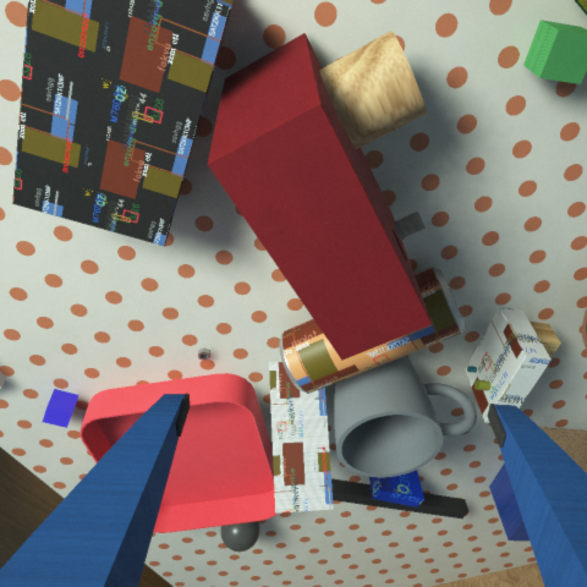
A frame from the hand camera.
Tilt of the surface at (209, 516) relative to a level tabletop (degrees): 90 deg
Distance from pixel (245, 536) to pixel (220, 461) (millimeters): 92 millimetres
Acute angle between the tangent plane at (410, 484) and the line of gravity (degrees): 0 deg
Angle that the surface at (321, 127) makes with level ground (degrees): 0 deg
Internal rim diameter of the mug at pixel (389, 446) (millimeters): 76 millimetres
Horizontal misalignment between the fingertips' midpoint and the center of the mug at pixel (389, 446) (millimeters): 227 millimetres
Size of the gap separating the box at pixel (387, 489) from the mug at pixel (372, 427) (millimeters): 83 millimetres
